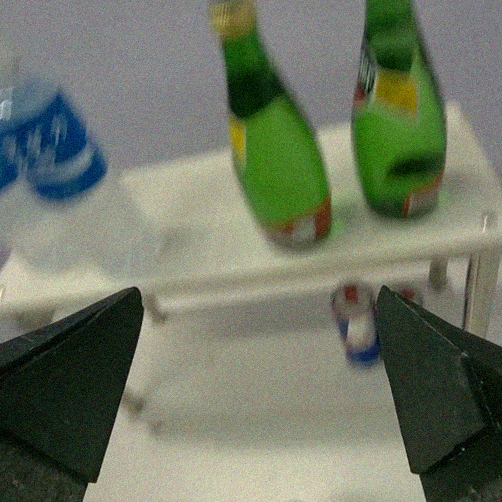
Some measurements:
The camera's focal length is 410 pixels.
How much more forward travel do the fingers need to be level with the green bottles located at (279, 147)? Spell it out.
Fourteen centimetres
